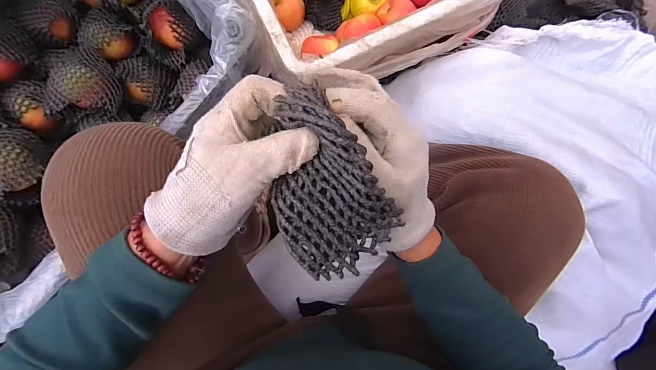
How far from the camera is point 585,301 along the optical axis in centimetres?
41.8

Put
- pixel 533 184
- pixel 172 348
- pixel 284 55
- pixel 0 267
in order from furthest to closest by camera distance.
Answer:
pixel 0 267 > pixel 284 55 > pixel 533 184 > pixel 172 348

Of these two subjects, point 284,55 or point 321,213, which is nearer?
point 321,213

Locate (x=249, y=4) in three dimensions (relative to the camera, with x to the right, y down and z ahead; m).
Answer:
(-0.094, -0.217, 0.403)

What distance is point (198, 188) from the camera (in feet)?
0.655

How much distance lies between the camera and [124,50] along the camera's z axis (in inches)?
20.42

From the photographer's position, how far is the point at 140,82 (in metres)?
0.506

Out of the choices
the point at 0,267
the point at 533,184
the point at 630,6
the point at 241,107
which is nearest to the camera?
the point at 241,107

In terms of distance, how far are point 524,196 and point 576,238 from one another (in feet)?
0.238

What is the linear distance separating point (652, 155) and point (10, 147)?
843 mm

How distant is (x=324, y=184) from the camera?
20.7 centimetres

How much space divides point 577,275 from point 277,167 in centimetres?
41.9

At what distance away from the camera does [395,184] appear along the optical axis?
22.0cm

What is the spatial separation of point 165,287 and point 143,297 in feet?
0.048

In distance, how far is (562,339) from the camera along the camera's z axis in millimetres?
436

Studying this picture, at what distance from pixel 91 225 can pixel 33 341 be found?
0.099 metres

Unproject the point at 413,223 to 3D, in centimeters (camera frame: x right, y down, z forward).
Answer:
(6.2, 2.8, 24.2)

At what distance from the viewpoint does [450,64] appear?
47.8 cm

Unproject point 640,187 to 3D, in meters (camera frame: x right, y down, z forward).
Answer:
(0.376, 0.003, 0.402)

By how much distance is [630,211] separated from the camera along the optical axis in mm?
391

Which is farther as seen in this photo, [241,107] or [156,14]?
[156,14]

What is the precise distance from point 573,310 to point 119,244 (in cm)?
50.7
